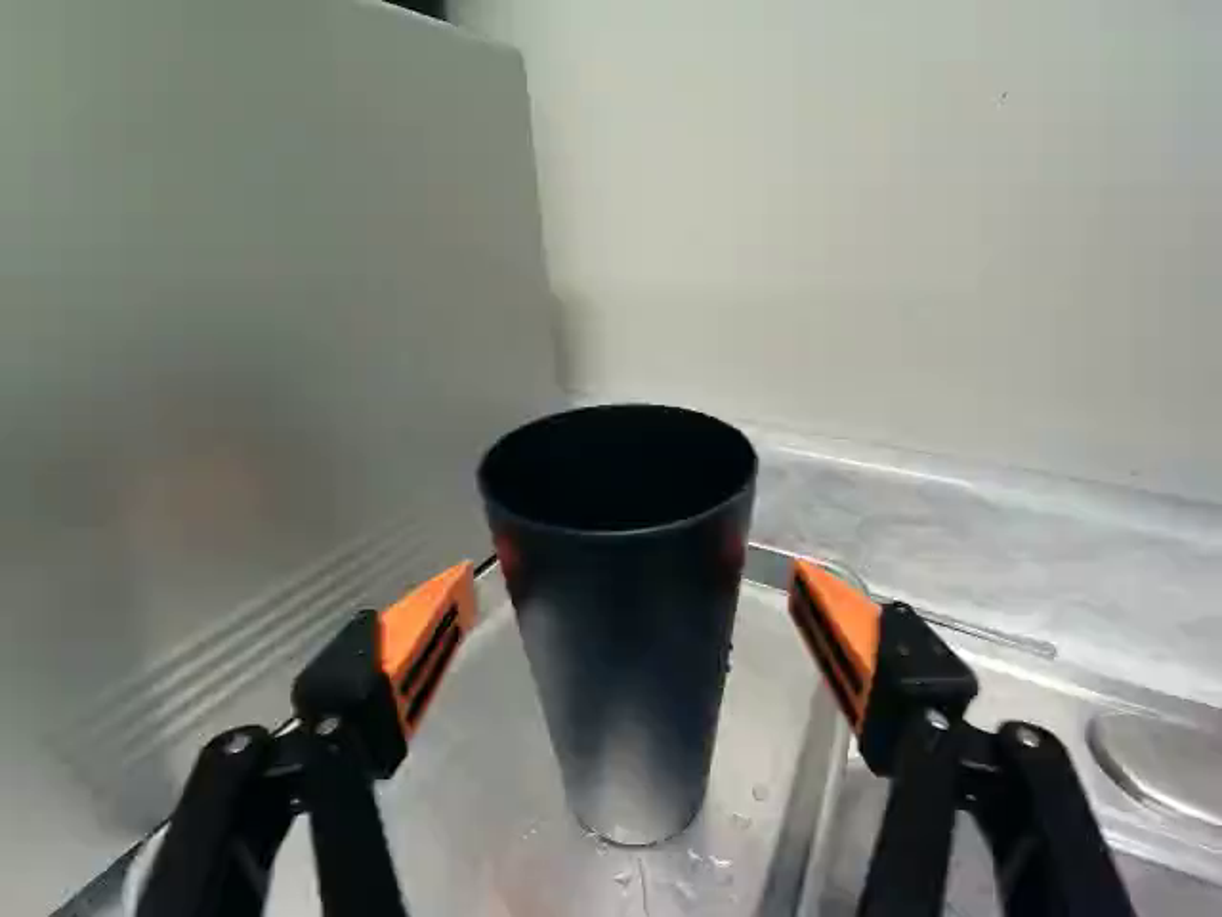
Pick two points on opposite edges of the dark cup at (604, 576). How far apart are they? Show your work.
Actual size ~ 17.3 cm
Edges: (574, 812), (626, 405)
Size in pixels = sqrt((626 - 574)**2 + (812 - 405)**2) = 410 px
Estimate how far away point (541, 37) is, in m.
0.311
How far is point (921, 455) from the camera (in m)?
0.303
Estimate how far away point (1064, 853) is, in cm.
6.4
